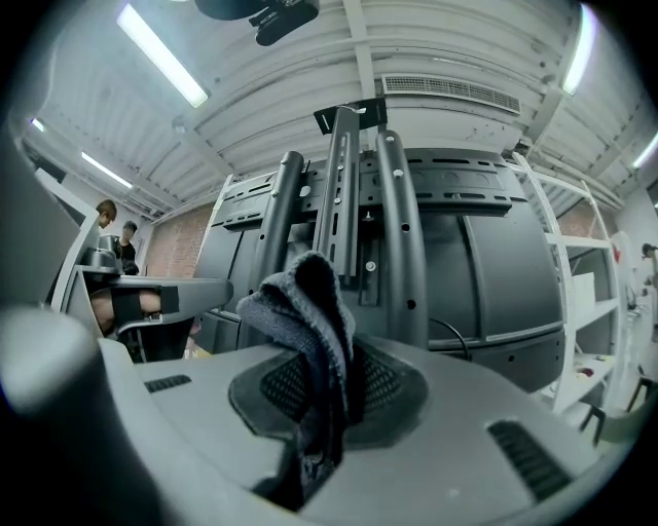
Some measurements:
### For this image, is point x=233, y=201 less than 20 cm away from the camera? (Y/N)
N

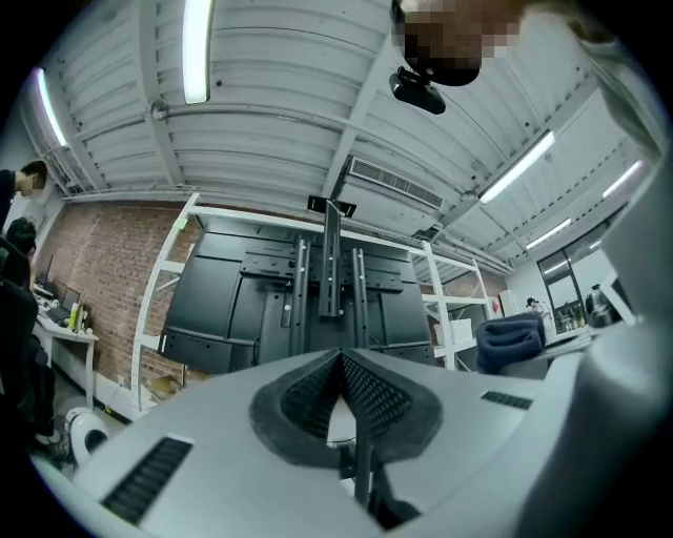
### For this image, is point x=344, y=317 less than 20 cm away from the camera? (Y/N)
N

